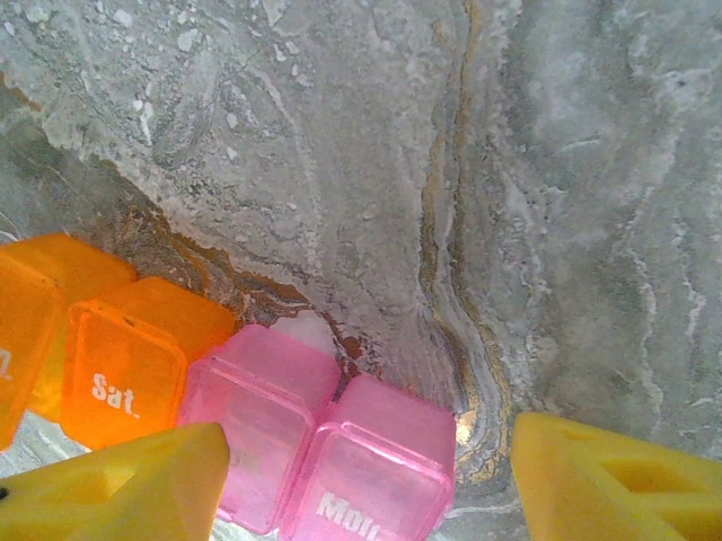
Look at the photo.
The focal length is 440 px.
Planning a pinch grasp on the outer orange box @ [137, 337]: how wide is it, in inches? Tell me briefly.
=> The true width of the outer orange box @ [137, 337] is 1.1 in.
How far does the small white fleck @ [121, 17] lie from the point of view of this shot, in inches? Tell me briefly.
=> The small white fleck @ [121, 17] sits 3.7 in from the camera.
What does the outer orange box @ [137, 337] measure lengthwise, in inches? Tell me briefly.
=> The length of the outer orange box @ [137, 337] is about 1.6 in.
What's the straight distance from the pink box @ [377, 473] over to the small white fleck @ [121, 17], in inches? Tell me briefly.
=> The estimated distance from the small white fleck @ [121, 17] to the pink box @ [377, 473] is 4.3 in.
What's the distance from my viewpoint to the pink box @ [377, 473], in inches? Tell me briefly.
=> The pink box @ [377, 473] appears at a camera distance of 3.3 in.
